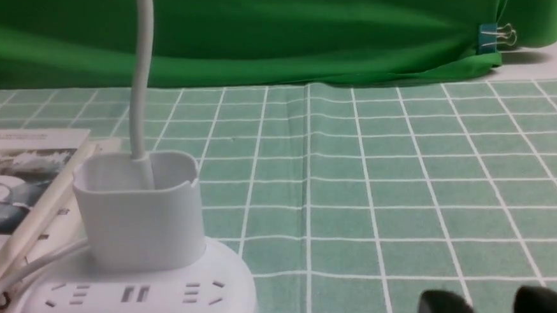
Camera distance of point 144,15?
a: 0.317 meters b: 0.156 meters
a
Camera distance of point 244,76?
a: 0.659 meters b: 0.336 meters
a
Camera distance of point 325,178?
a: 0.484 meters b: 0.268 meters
a
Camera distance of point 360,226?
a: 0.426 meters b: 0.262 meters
a
